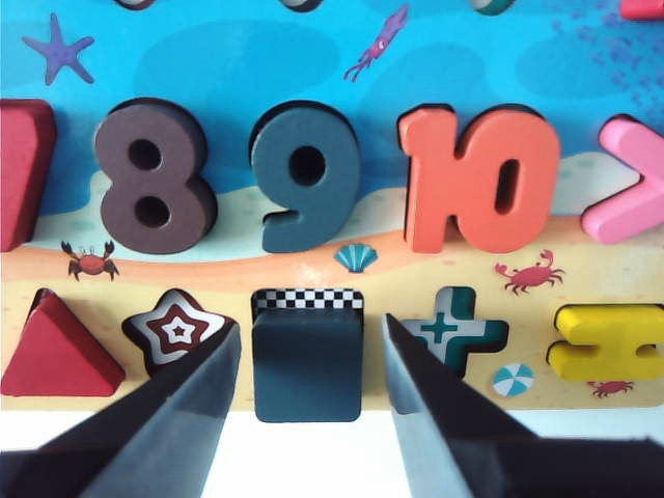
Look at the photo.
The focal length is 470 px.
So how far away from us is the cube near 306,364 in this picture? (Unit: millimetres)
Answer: about 139 millimetres
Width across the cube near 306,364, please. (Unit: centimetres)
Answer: about 3 centimetres
